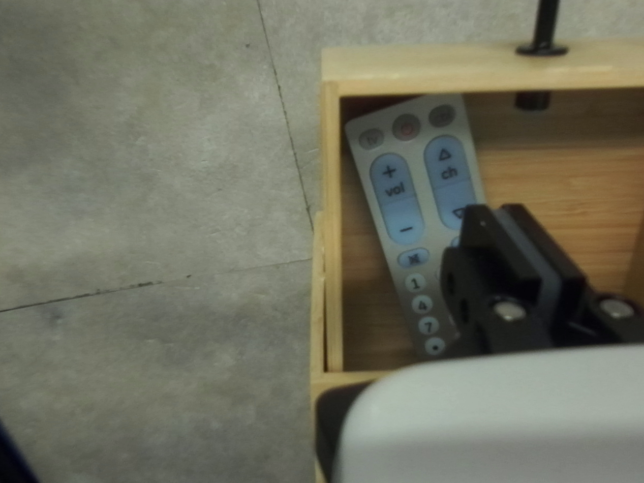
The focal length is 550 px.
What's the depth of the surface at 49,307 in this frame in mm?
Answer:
I'd say 409 mm.
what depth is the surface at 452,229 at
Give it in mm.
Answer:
Depth: 243 mm.
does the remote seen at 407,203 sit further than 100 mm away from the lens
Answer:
Yes.
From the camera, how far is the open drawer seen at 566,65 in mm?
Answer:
That's 167 mm.
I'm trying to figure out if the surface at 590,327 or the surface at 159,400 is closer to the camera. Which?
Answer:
Should be the surface at 590,327.
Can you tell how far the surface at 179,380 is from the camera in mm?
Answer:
That's 446 mm.
